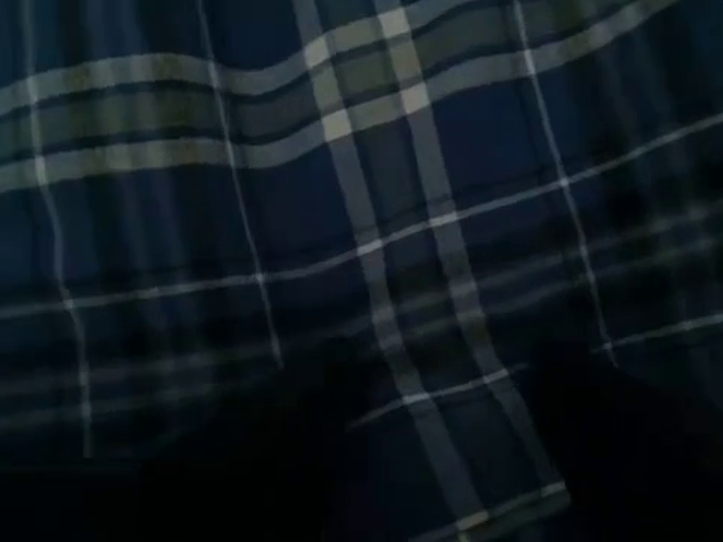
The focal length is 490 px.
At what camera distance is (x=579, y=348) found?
0.355ft

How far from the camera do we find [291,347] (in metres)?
0.122

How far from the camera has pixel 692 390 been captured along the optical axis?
0.344ft

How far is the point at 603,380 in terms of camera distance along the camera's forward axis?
0.259 feet

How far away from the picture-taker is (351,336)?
0.119 meters

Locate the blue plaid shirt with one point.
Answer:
[396, 226]

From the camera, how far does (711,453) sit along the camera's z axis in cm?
5.5

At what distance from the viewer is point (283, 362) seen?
4.80 inches
